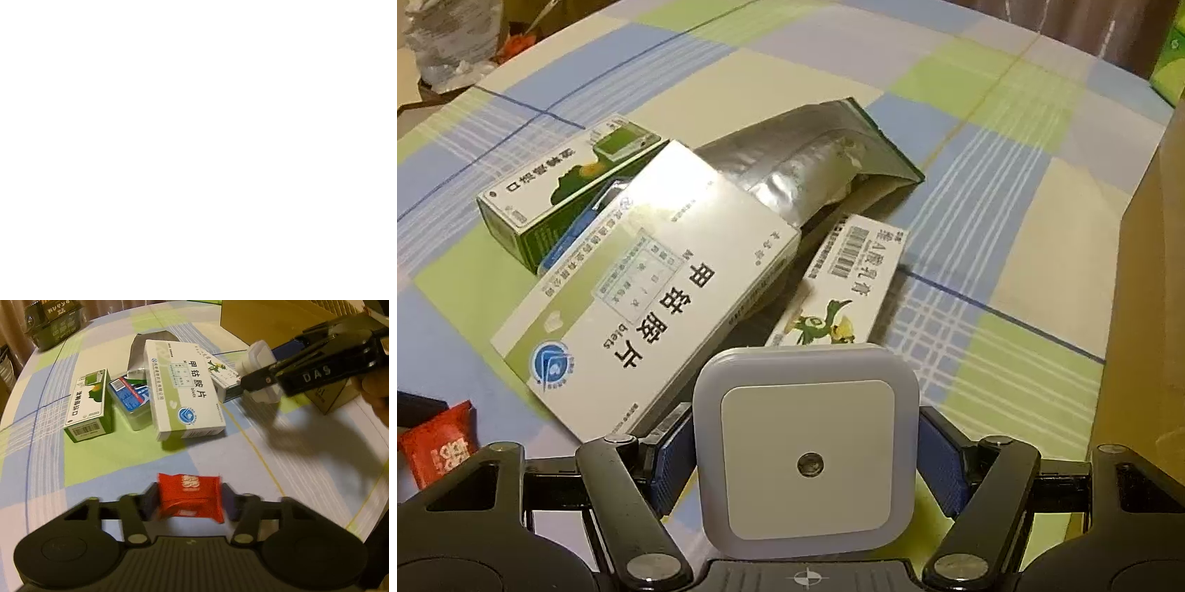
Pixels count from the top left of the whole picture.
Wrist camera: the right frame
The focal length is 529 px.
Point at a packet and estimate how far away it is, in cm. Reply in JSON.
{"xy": [441, 447], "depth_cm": 18.2}
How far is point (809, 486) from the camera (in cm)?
11.3
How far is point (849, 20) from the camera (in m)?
0.51
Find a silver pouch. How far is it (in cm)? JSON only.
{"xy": [802, 157], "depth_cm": 26.4}
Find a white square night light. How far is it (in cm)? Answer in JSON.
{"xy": [807, 454], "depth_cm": 11.4}
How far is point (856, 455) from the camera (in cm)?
11.5
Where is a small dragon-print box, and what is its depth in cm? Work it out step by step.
Pixel: (844, 283)
Edges: (806, 271), (878, 311)
Apparent span = √((878 - 806)² + (311 - 271)²) = 82 px
Real span ≈ 3.8 cm
Distance = focal length · real span / apparent span = 529 · 3.8 / 82 = 24.5 cm
